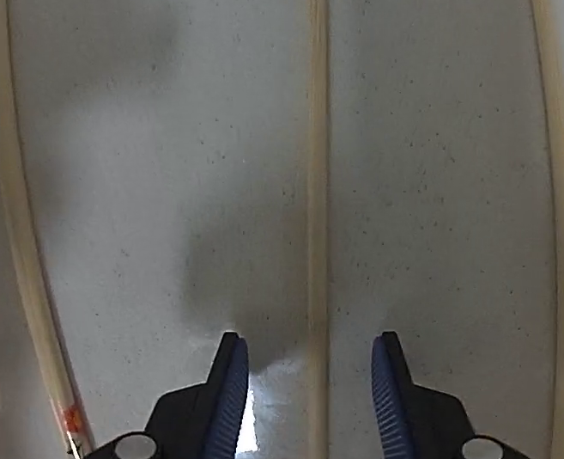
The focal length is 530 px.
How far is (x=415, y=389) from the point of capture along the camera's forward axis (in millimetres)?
93

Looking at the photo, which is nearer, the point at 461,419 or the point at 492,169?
the point at 461,419

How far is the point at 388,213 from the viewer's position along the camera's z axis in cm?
12.8

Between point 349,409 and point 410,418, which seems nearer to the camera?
point 410,418

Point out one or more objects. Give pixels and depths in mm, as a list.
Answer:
- pale chopstick [319,177]: 130 mm

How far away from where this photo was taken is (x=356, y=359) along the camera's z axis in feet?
0.428

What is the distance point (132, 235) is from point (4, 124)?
0.183 ft

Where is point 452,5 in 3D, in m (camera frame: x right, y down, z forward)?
(0.043, -0.058, 0.122)

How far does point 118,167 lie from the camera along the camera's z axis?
0.454 ft

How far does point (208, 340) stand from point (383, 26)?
9.3 centimetres

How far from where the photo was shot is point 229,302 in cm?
13.5

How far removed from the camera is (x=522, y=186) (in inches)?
4.80

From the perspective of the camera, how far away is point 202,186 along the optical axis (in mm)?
135

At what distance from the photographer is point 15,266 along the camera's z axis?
0.144 metres

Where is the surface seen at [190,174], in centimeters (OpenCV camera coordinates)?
(-2.4, -1.4, 13.5)

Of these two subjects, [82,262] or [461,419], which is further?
[82,262]

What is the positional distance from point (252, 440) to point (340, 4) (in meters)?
0.118

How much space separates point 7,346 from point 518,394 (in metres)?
0.150
